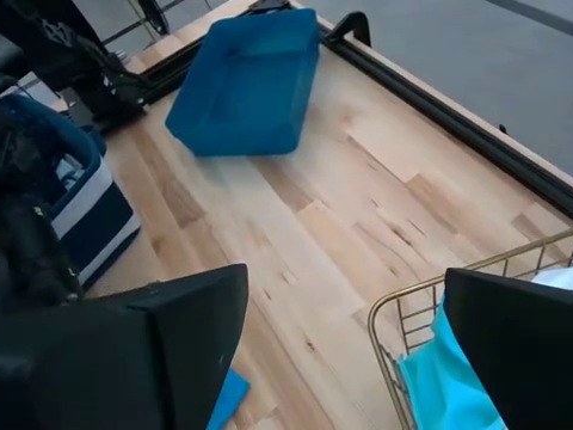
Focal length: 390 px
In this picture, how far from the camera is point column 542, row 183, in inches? 16.2 inches or so.
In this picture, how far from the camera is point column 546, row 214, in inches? 15.8 inches or so.
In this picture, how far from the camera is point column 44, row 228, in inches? 13.4 inches or so.
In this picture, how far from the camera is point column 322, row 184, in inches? 20.0 inches or so.
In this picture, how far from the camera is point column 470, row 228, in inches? 16.5 inches or so.
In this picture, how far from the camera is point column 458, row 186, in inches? 17.7 inches or so.
